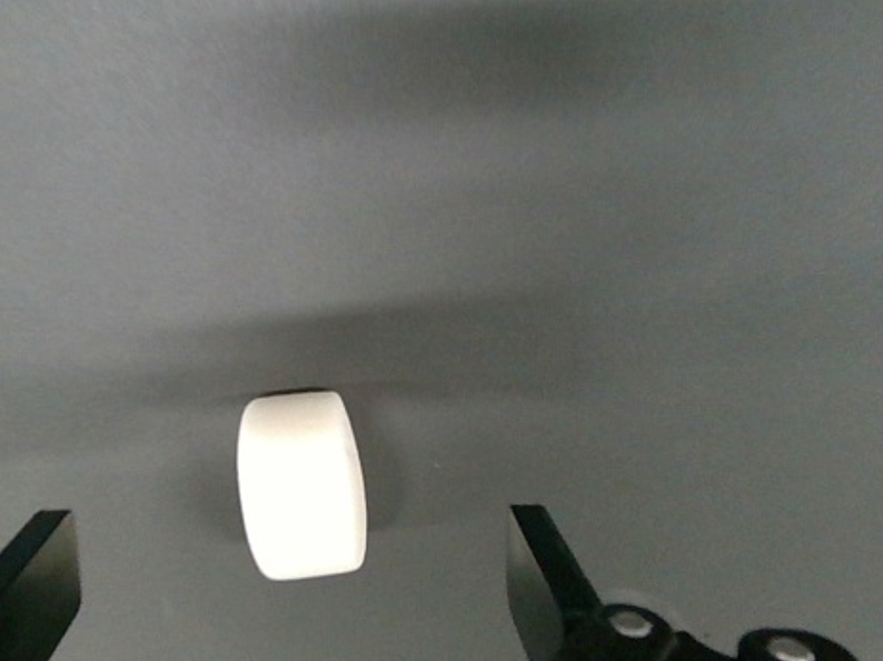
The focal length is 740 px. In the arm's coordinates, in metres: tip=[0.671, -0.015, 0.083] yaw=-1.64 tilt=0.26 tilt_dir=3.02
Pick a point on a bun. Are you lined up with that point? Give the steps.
Bun: at (302, 484)
Going straight down, the gripper lands at: (313, 369)
Gap right in the image ≈ -0.003 m
Gap up in the image ≈ -0.019 m
Image right, in the arm's axes = (cos(yaw), sin(yaw)) = (cos(-1.64), sin(-1.64)) = (-0.069, -0.998)
Image up, in the arm's axes = (-sin(yaw), cos(yaw)) = (0.998, -0.069)
Move = gap right × image right + gap up × image up = -0.003 × (-0.069, -0.998) + (-0.019) × (0.998, -0.069) = (-0.019, 0.004) m
Goal = tip + move = (0.671, -0.015) + (-0.019, 0.004) = (0.652, -0.011) m
Distance to move = √((-0.019)² + 0.004²) = 0.019 m
Lined up (within 0.02 m)? 0.019 < 0.02, so yes
